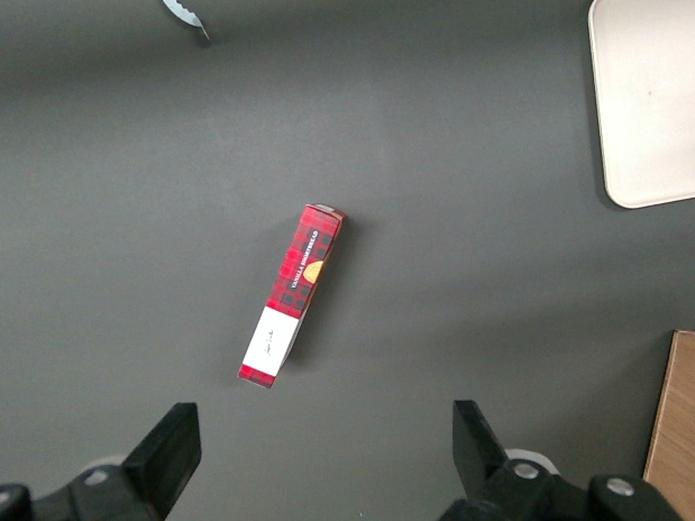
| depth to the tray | 51.3 centimeters |
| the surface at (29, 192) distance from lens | 55.9 centimeters |
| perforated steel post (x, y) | not in this picture |
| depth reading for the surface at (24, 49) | 53.2 centimeters |
